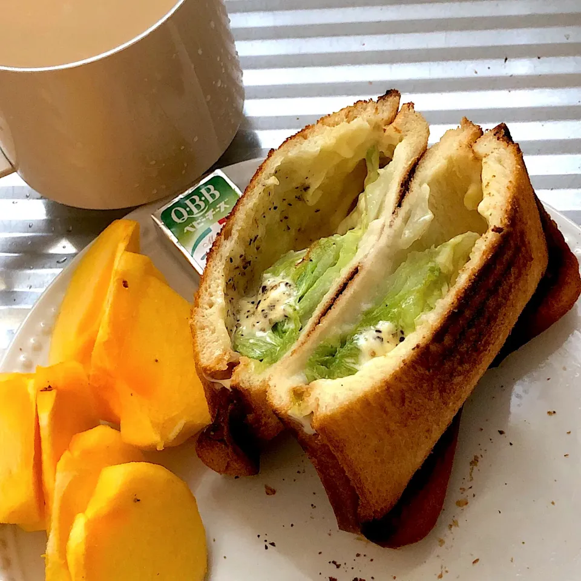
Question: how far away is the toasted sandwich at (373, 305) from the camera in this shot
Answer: ~30.4 centimeters

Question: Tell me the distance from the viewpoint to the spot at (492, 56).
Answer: ~44.0 centimeters

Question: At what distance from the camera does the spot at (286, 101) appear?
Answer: ~43.8 centimeters

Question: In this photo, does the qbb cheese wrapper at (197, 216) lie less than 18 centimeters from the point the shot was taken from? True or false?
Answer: false

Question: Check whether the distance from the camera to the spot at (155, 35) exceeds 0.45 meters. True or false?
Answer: false

